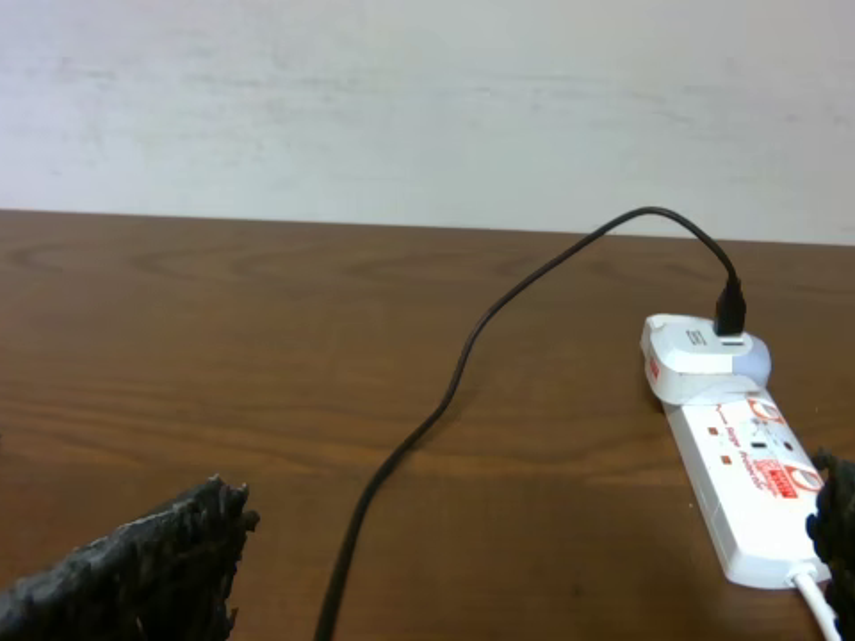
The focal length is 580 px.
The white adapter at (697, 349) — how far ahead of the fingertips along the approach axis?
220 millimetres.
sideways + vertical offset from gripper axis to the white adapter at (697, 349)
Right 103 millimetres and down 82 millimetres.
